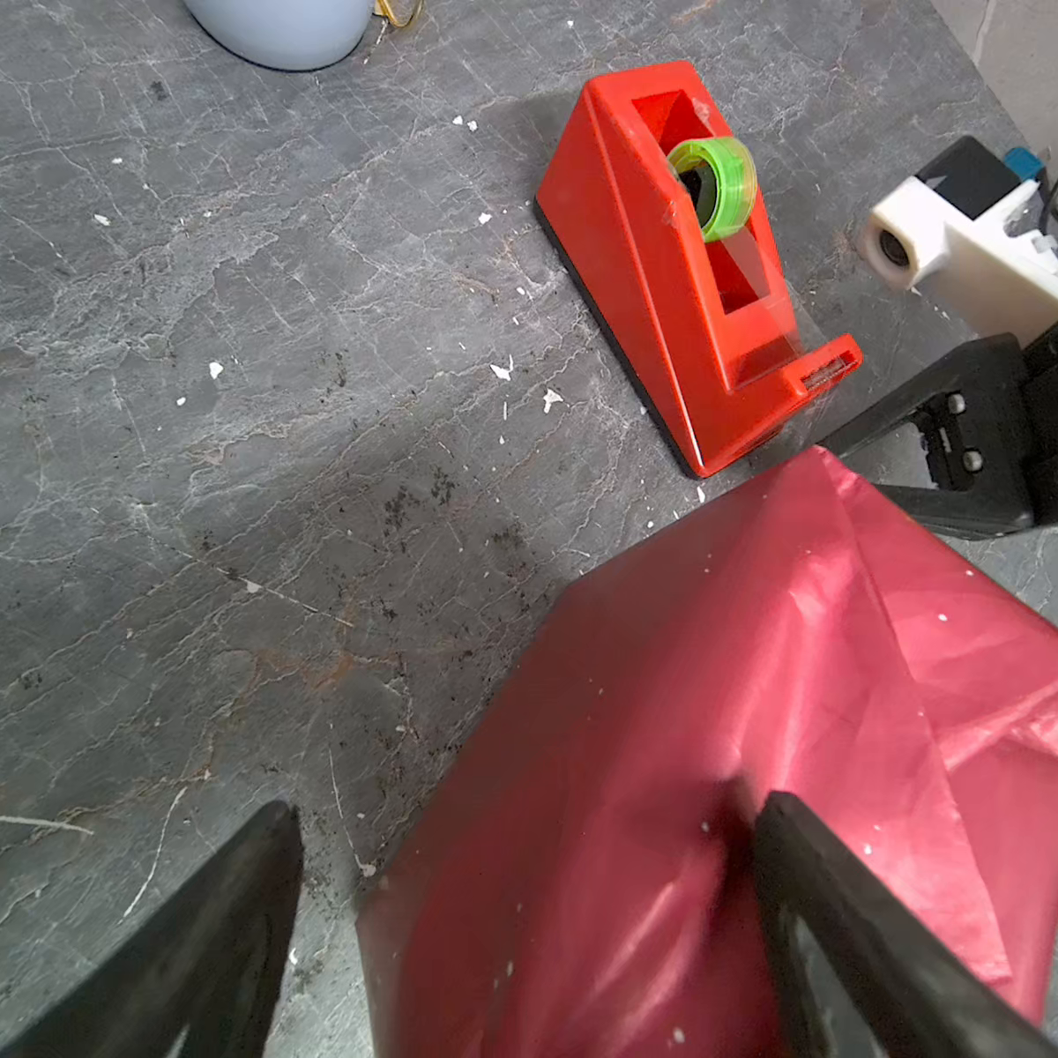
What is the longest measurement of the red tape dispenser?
roughly 0.149 m
